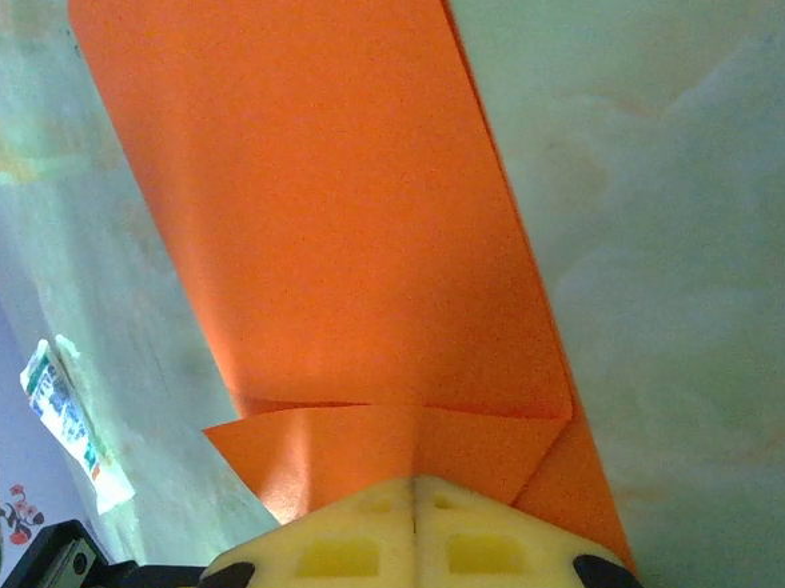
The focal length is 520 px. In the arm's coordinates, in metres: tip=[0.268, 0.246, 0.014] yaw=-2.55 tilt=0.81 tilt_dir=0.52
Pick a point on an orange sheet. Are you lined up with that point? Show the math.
Orange sheet: at (301, 126)
Going straight down, the gripper lands at: (423, 496)
Error right in the image ≈ -0.023 m
Error up in the image ≈ 0.064 m
Image right, in the arm's axes = (cos(yaw), sin(yaw)) = (cos(-2.55), sin(-2.55)) = (-0.830, -0.558)
Image up, in the arm's axes = (-sin(yaw), cos(yaw)) = (0.558, -0.830)
Move = error right · image right + error up · image up = -0.023 · (-0.830, -0.558) + 0.064 · (0.558, -0.830) = (0.055, -0.040) m
New position = tip + move = (0.268, 0.246) + (0.055, -0.040) = (0.323, 0.206) m
Length of the move = √(0.055² + (-0.040)²) = 0.068 m
Lined up (within 0.02 m)? 0.068 ≥ 0.02, so no
